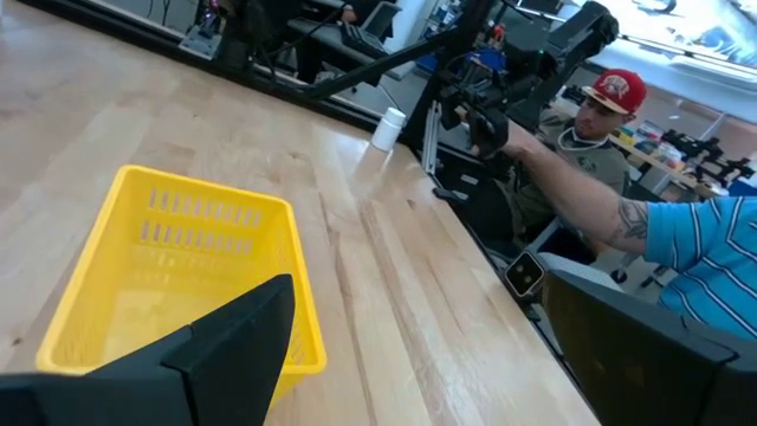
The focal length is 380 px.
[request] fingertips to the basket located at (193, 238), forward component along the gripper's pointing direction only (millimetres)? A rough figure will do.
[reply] 161 mm
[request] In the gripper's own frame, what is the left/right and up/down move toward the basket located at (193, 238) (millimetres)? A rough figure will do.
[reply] 149 mm left / 55 mm down
